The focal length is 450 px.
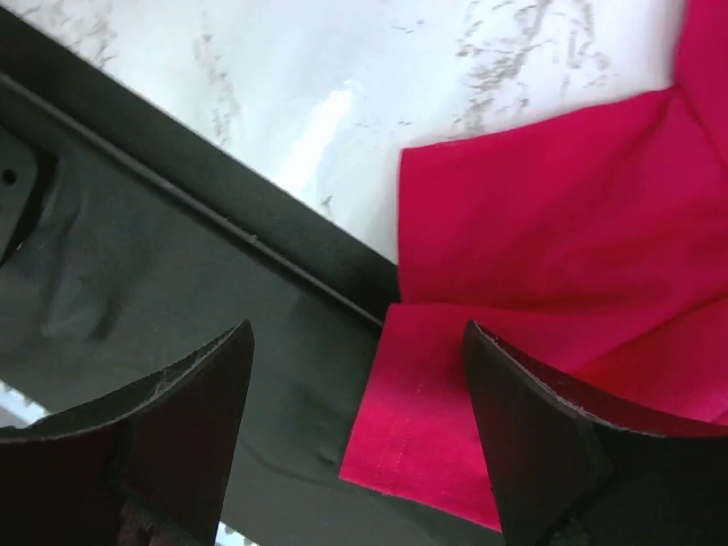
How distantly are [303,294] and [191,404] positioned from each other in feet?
0.285

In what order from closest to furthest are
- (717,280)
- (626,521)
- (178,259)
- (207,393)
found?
(626,521) < (207,393) < (717,280) < (178,259)

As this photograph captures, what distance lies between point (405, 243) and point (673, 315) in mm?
100

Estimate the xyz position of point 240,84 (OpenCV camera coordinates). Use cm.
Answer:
(-4.6, -7.2, 16.9)

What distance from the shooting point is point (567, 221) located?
15.8 centimetres

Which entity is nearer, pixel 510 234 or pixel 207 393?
pixel 207 393

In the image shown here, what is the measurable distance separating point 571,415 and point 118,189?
182 millimetres

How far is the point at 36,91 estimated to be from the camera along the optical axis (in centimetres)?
18.0

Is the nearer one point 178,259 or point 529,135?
point 529,135

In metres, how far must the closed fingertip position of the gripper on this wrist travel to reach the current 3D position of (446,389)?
0.040

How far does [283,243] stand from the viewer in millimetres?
180

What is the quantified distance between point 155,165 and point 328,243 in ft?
0.255

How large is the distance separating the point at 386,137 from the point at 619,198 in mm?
86

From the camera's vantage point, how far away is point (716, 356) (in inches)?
5.77

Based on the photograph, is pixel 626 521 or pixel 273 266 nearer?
pixel 626 521

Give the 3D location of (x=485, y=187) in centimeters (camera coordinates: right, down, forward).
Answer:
(4.5, -3.2, 16.1)

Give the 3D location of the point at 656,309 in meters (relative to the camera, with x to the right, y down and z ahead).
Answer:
(0.105, 0.013, 0.157)

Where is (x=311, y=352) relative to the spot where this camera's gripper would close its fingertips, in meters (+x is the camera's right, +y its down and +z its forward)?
(-0.019, 0.012, 0.035)

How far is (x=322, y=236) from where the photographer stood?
0.581ft

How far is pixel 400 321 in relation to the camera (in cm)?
15.9

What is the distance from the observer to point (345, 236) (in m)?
0.176

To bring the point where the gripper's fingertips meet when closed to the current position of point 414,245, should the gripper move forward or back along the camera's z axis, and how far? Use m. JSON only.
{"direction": "forward", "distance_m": 0.019}

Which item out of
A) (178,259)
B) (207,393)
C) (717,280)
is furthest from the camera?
(178,259)

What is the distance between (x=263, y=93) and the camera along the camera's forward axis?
16.9cm

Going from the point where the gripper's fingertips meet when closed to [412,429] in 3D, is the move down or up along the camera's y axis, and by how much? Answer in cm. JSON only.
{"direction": "down", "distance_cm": 3.7}

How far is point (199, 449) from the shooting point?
0.102 metres

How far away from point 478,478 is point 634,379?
6.5 centimetres
